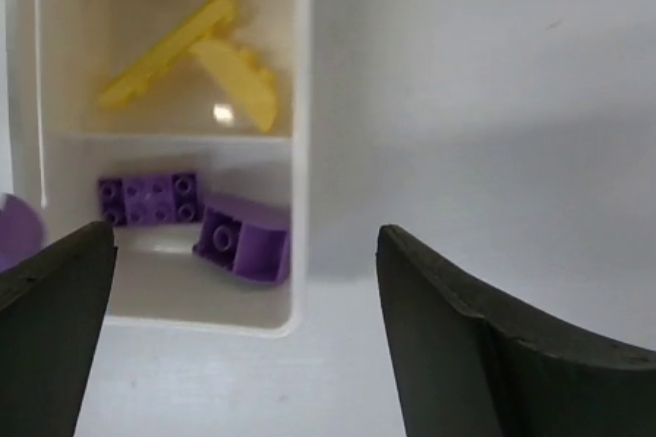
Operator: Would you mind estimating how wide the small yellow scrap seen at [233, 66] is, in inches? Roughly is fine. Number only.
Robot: 1
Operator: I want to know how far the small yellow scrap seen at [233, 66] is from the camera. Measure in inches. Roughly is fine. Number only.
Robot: 12
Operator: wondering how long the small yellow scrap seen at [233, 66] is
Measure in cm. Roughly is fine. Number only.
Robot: 6
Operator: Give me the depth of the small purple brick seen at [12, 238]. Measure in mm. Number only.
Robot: 188
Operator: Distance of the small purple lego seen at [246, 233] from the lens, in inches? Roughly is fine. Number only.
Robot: 12
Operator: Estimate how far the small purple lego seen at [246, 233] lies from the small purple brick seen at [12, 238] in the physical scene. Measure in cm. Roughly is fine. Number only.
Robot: 14
